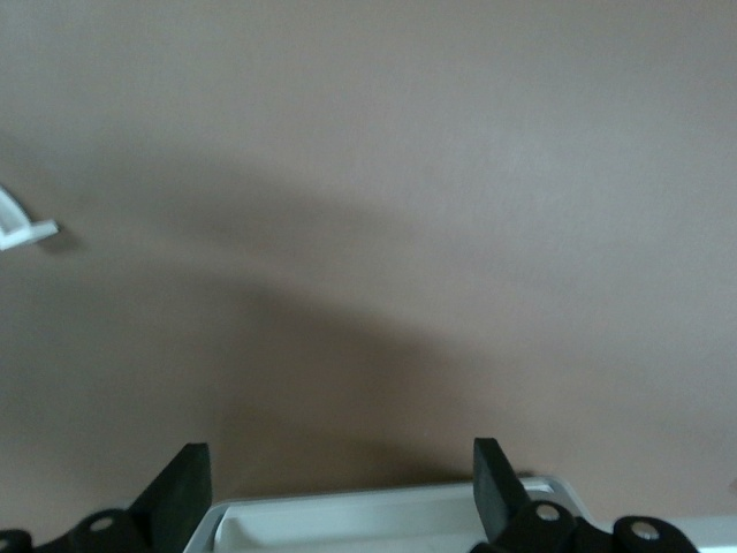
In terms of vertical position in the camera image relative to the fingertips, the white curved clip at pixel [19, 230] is further up.
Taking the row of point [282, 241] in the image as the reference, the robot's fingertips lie below it.
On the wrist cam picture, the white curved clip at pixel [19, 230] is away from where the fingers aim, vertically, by 8 cm up.
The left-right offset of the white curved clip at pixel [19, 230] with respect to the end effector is 23 cm to the left.
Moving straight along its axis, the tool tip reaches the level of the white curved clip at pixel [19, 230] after 14 cm.
